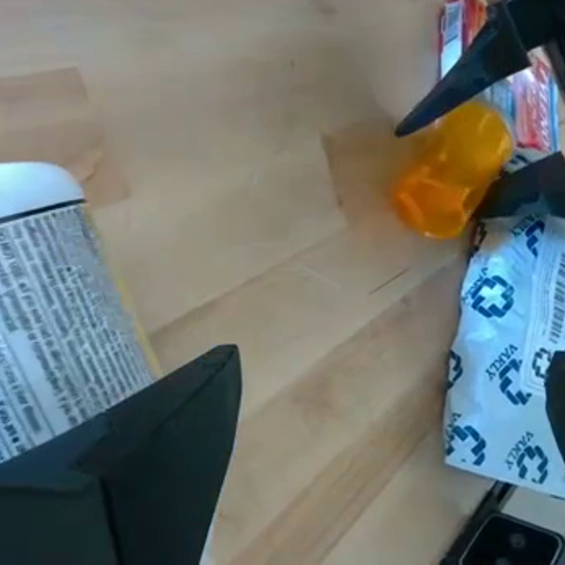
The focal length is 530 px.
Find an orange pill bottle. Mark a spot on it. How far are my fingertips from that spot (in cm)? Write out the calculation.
Where the fingertips would meet: pixel (395, 371), depth ≈ 11.0 cm
Orange pill bottle: pixel (448, 173), depth ≈ 29.5 cm
Forward = object depth - fingertip depth = 29.5 - 11.0 = 18.5 cm
Right of the fingertips ≈ 4.7 cm
Down from the fingertips ≈ -7.9 cm
Total distance = √(forward² + right² + down²) = √(18.5² + 4.7² + (-7.9)²) = 20.7 cm
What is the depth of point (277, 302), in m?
0.23
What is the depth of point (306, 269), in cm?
24.7
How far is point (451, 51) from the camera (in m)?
0.32
